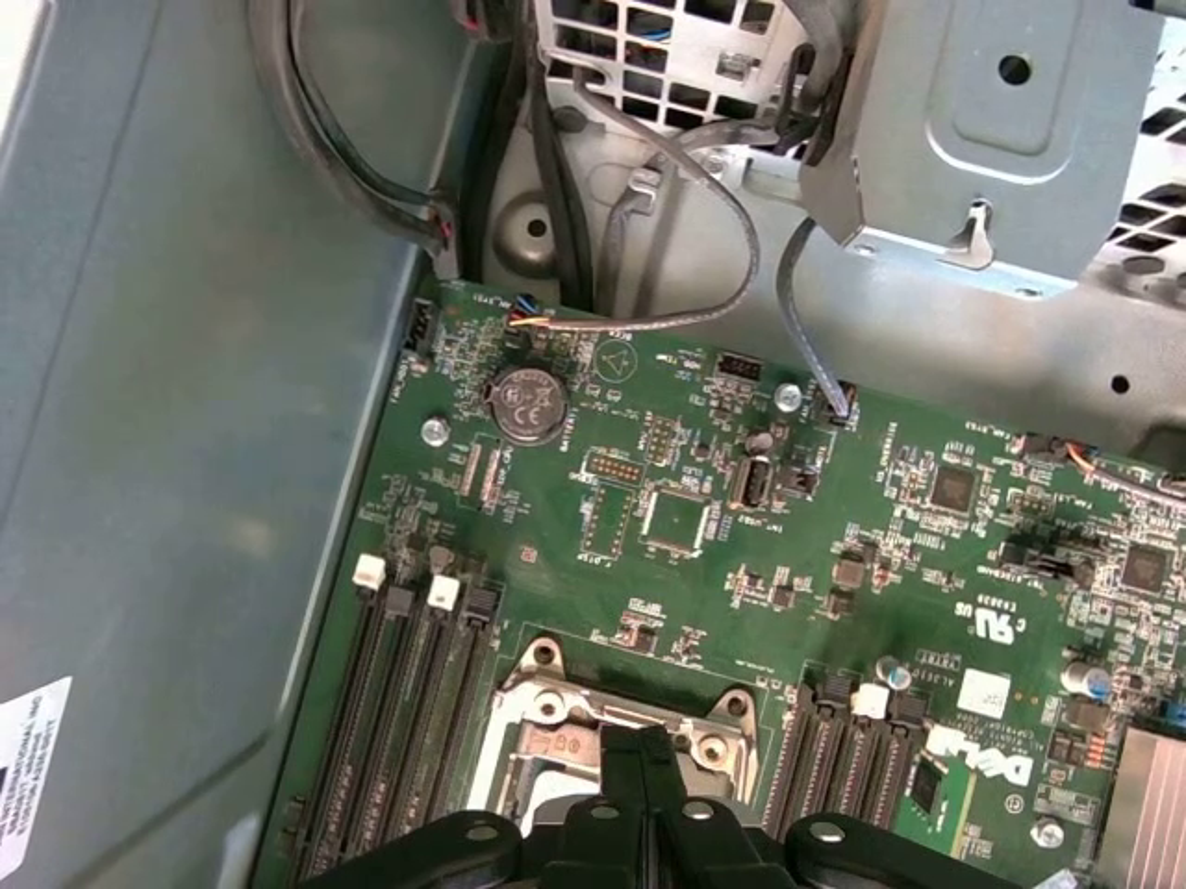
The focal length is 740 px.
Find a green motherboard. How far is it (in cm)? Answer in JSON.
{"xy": [903, 575], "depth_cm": 20.7}
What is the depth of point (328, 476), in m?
0.192
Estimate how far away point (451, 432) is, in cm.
21.0
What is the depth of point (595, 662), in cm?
20.6
